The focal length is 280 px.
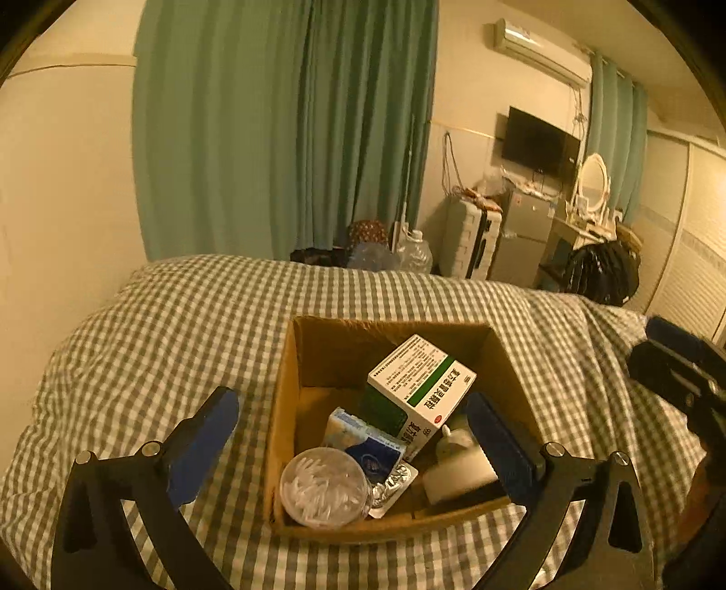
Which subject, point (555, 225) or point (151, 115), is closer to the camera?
point (151, 115)

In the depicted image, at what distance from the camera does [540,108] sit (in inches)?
53.97

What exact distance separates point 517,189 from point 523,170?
42.1 centimetres

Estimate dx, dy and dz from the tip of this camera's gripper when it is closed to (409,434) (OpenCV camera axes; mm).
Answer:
(50, 73, 93)

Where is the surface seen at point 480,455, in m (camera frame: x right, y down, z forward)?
(0.105, 0.119, 0.190)

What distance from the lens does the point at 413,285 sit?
0.49m

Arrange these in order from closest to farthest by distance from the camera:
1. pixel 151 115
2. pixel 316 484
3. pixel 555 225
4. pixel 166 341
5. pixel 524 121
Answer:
1. pixel 316 484
2. pixel 166 341
3. pixel 151 115
4. pixel 524 121
5. pixel 555 225

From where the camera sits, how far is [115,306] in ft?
1.02

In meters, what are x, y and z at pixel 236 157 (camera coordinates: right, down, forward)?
(-0.455, -0.601, 0.916)

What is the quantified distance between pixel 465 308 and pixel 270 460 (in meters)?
0.39

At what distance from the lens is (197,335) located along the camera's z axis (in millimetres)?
341

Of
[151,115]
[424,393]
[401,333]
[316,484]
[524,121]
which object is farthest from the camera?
[524,121]

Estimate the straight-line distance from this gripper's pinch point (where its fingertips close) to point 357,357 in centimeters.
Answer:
16.2

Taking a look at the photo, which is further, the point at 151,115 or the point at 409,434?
the point at 151,115

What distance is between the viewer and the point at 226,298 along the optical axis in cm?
40.7

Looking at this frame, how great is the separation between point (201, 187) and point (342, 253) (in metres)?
1.48

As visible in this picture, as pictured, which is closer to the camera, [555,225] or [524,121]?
[524,121]

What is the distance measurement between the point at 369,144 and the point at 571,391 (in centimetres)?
203.5

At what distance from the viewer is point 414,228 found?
208.1 cm

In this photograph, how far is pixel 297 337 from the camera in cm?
26.5

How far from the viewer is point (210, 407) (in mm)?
85

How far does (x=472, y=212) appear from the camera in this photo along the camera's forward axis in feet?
5.00

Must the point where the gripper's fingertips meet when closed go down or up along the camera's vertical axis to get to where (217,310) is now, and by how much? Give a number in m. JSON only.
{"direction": "up", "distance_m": 0.034}

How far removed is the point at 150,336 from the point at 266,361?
0.17m

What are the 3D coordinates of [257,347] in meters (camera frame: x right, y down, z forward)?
(-0.126, 0.049, 0.357)

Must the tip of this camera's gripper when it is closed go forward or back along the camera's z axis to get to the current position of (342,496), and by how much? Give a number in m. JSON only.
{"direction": "forward", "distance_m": 0.023}

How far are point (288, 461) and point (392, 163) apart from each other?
213.0 cm
